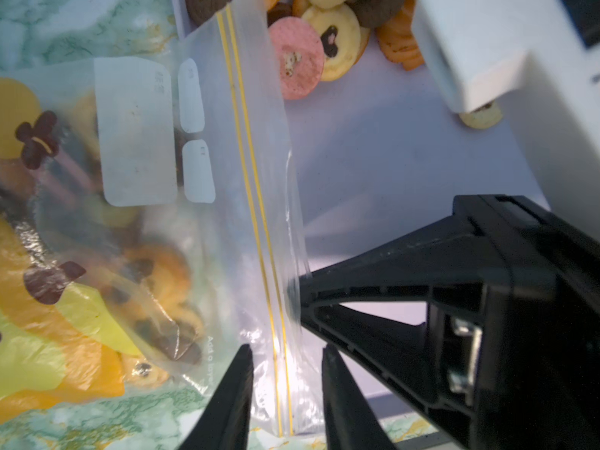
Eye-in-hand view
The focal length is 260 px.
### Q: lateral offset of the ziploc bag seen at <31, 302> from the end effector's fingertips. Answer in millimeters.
left: 114 mm

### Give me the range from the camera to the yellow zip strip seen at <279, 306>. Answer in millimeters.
around 110 mm

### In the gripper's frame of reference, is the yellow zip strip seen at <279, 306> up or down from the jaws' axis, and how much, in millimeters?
up: 6 mm

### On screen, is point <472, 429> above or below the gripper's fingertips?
below

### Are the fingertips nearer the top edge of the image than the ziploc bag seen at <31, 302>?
no

